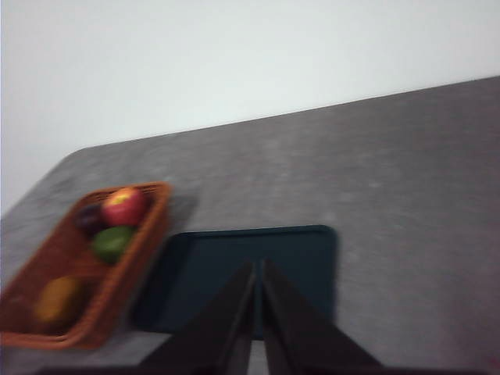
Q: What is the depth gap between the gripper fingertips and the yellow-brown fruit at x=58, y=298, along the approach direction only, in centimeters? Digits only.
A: 27.1
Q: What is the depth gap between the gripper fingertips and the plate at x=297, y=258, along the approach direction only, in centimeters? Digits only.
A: 28.5
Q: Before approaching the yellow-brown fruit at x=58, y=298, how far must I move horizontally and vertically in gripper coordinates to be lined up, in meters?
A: left: 0.256 and down: 0.230
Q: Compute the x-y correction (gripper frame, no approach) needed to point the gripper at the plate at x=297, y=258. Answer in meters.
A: right: 0.052 and down: 0.179
